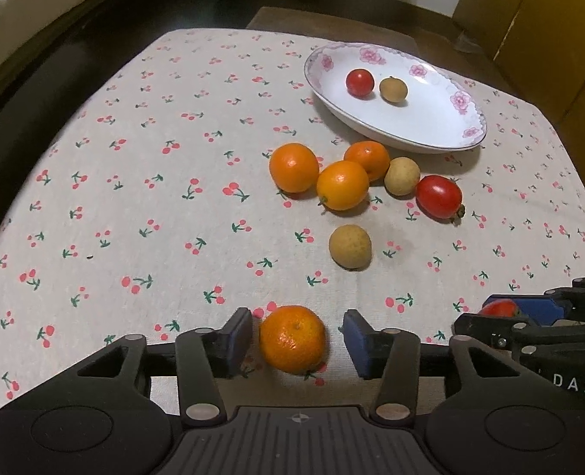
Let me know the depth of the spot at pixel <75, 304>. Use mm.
161 mm
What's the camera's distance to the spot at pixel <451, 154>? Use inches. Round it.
11 in
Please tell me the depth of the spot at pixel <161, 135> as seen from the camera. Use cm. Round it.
24 cm
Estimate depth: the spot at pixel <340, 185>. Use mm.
205 mm
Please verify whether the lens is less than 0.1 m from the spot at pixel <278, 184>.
no
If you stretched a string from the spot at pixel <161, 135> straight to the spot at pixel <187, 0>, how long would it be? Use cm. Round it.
66 cm
